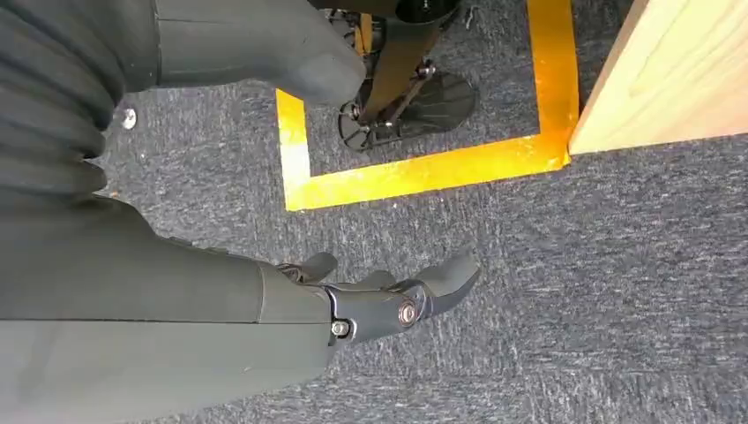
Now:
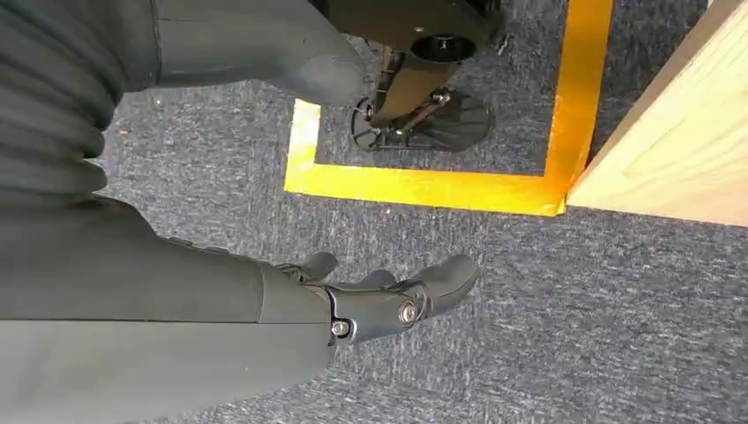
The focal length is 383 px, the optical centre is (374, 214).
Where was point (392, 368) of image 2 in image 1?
[437, 361]
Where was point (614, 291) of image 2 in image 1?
[639, 227]
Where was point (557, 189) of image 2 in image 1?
[557, 142]
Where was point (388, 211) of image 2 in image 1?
[395, 205]
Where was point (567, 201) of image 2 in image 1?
[570, 151]
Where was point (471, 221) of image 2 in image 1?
[480, 194]
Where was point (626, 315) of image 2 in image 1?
[658, 248]
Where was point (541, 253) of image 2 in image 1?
[557, 208]
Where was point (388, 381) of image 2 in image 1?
[435, 375]
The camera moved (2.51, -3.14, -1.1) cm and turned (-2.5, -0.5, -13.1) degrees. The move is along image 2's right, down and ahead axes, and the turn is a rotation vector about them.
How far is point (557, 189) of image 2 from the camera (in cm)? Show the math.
Match in image 1: (557, 142)
Lens distortion: small
Without the rotation = (557, 142) rotated by (2.5, 0.5, 13.1) degrees = (576, 169)
Disparity in y = 169 − 189 = -20 px
Pixels from centre = 169 − 214 = -45 px
Depth = (focal length × move down − pixels from centre × move ahead) ÷ disparity = (383 × (-3.14) − (-45) × (-1.1)) ÷ (-20) = (-1202.62 − 49.5) ÷ (-20) = -1252.12 ÷ (-20) = 62.6 cm
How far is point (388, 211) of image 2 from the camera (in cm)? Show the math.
Match in image 1: (395, 205)
Lens distortion: small
Without the rotation = (395, 205) rotated by (2.5, 0.5, 13.1) degrees = (402, 194)
Disparity in y = 194 − 211 = -17 px
Pixels from centre = 194 − 214 = -20 px
Depth = (focal length × move down − pixels from centre × move ahead) ÷ disparity = (383 × (-3.14) − (-20) × (-1.1)) ÷ (-17) = (-1202.62 − 22) ÷ (-17) = -1224.62 ÷ (-17) = 72.0 cm
